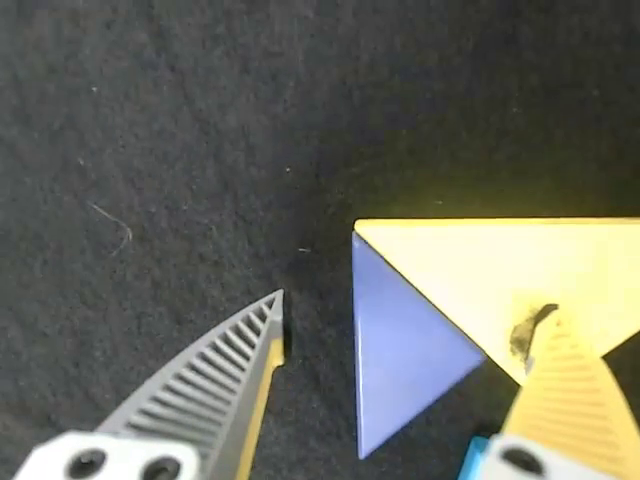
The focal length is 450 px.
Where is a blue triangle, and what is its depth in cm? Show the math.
Location: (412, 354)
Edge pixels: (355, 345), (471, 342)
Size in the image = sqrt((471 - 355)^2 + (345 - 342)^2) = 116 px
Actual size: about 2.9 cm
Distance from the camera = focal length * actual size / size in the image = 450 * 2.9 / 116 = 11.2 cm
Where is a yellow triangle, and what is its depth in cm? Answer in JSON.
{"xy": [490, 274], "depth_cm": 11.0}
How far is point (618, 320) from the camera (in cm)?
10.7
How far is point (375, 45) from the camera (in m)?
0.100
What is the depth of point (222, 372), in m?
0.095
